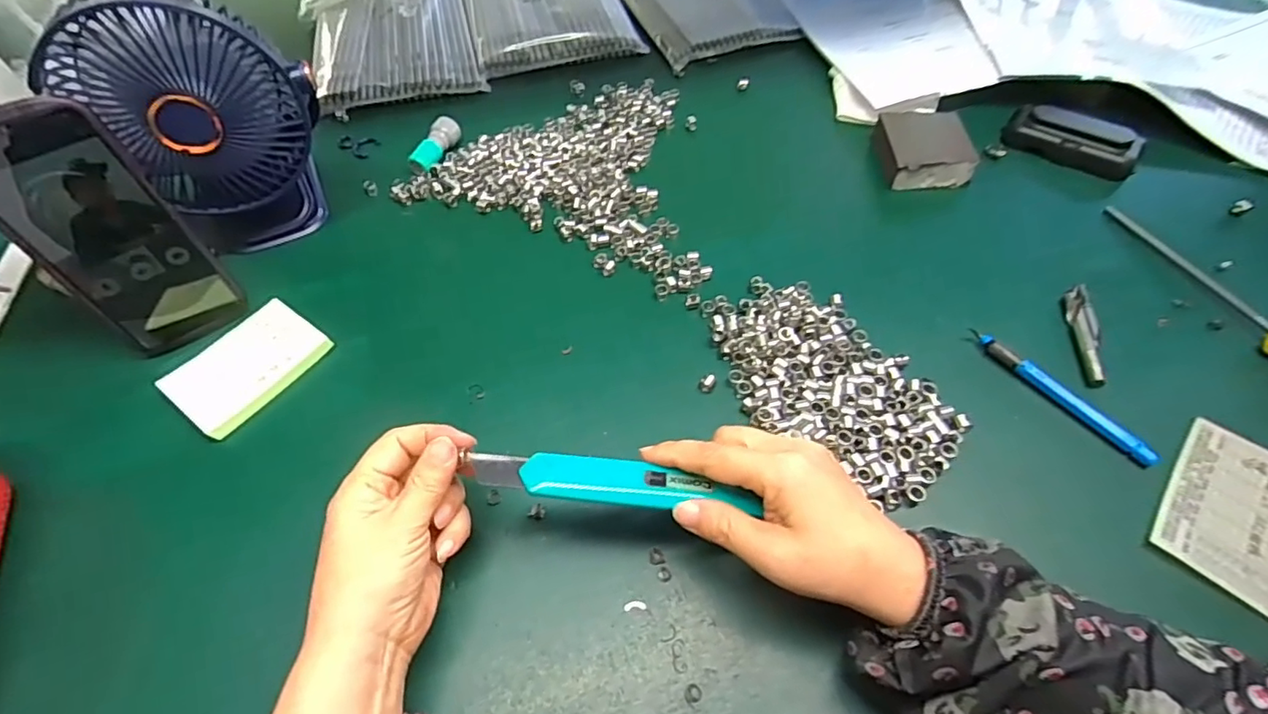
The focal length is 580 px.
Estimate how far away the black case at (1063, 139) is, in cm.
49.8
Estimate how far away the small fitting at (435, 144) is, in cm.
53.6
